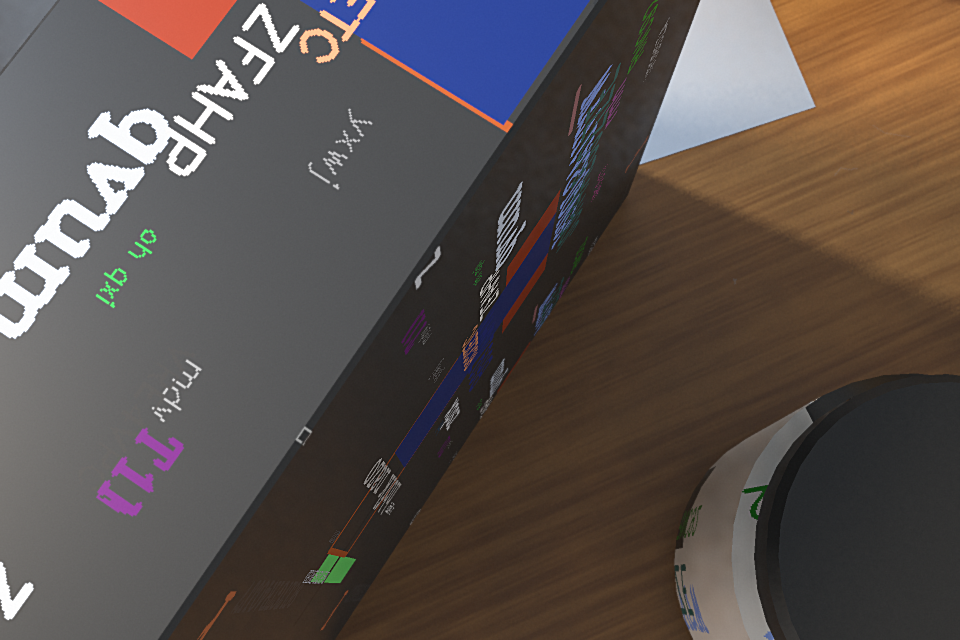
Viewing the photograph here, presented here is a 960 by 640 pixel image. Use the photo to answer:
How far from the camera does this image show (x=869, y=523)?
24.2 centimetres

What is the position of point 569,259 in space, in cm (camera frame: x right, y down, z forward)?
(2.3, -1.6, 31.4)

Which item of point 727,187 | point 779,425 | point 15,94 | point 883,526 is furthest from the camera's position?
point 727,187

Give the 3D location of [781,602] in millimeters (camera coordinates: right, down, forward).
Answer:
(59, 56, 239)

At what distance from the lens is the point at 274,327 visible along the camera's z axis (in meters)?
0.14

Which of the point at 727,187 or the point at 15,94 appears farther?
the point at 727,187

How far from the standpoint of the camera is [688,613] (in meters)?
0.32

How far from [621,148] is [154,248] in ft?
0.48

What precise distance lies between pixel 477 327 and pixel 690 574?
0.12 m

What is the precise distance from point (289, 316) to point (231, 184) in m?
0.02

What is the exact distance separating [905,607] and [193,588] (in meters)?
0.16

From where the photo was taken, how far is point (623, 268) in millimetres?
362

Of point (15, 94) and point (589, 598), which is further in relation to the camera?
point (589, 598)

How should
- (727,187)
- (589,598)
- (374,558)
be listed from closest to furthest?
(374,558) → (589,598) → (727,187)

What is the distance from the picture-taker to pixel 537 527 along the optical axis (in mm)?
345

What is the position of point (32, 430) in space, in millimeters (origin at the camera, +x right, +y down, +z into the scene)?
(-52, 13, 141)

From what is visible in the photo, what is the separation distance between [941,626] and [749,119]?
18.1cm

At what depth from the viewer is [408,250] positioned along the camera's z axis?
0.15m

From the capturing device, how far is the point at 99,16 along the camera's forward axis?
0.500 feet

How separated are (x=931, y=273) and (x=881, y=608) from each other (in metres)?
0.15

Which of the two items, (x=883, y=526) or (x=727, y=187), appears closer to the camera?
(x=883, y=526)

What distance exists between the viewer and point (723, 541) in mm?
271

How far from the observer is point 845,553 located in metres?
0.24
